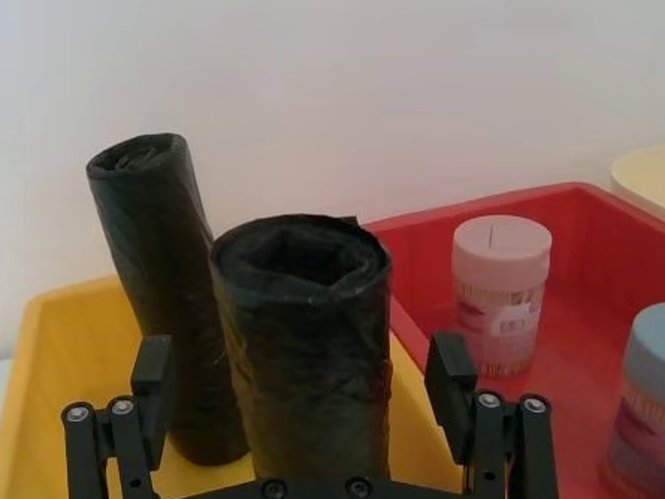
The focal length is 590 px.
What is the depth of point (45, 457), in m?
0.286
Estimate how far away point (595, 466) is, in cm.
29.3
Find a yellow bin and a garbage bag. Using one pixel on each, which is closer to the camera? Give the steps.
Yellow bin: at (79, 338), depth ≈ 37.6 cm
Garbage bag: at (142, 181), depth ≈ 23.2 cm
Compare the depths: 23.2 < 37.6
Closer: garbage bag
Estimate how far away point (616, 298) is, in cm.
38.4
